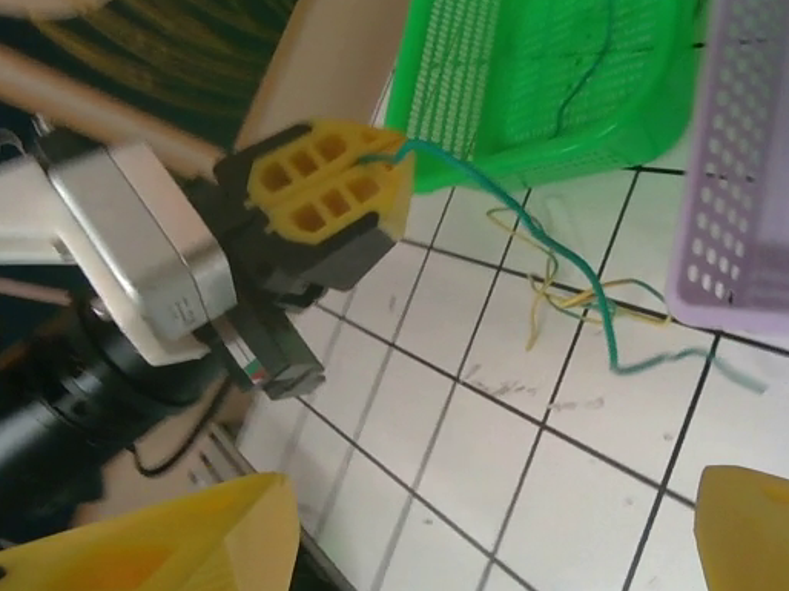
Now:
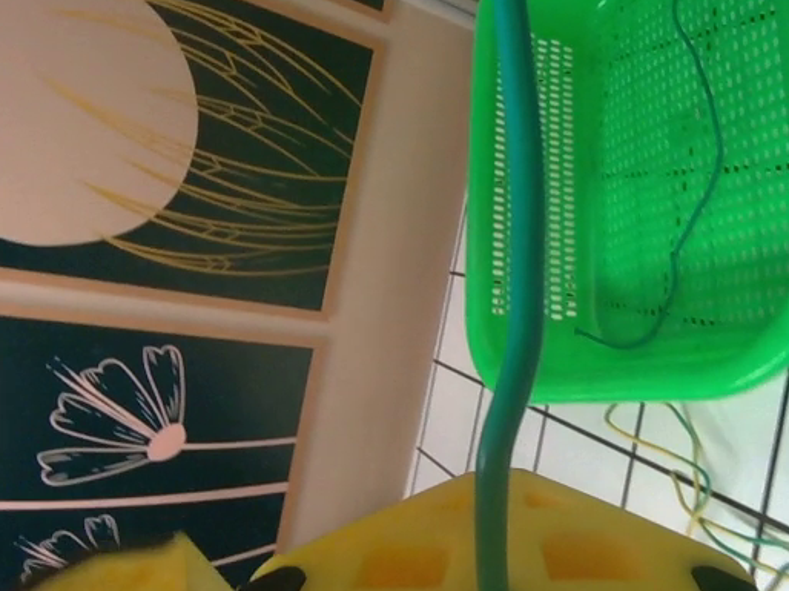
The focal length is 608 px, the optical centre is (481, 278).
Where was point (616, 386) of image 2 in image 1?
[504, 158]
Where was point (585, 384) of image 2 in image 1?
[480, 163]
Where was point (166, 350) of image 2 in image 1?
hidden
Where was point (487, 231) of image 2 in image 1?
[413, 70]
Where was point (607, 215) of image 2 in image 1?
[512, 87]
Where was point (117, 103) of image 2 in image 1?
out of view
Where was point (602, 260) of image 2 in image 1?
[502, 121]
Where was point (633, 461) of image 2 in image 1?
[499, 272]
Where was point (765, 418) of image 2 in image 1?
[606, 224]
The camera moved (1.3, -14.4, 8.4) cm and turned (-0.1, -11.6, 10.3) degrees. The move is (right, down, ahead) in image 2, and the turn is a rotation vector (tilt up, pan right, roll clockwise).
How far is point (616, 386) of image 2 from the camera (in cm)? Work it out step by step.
In image 1: (504, 158)
Lens distortion: small
Without the rotation = (504, 158) rotated by (0.1, 11.6, -10.3) degrees = (606, 140)
Parallax in y = 140 - 386 = -246 px
Pixels from centre = 140 - 278 = -138 px
Depth = (focal length × move down - pixels from centre × move ahead) / parallax = (608 × (-14.4) - (-138) × 8.4) / (-246) = (-8755.2 - (-1159.2)) / (-246) = -7596 / (-246) = 30.9 cm
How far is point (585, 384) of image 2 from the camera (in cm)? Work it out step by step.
In image 1: (480, 163)
Lens distortion: small
Without the rotation = (480, 163) rotated by (0.1, 11.6, -10.3) degrees = (583, 151)
Parallax in y = 151 - 384 = -233 px
Pixels from centre = 151 - 278 = -127 px
Depth = (focal length × move down - pixels from centre × move ahead) / parallax = (608 × (-14.4) - (-127) × 8.4) / (-233) = (-8755.2 - (-1066.8)) / (-233) = -7688.4 / (-233) = 33.0 cm
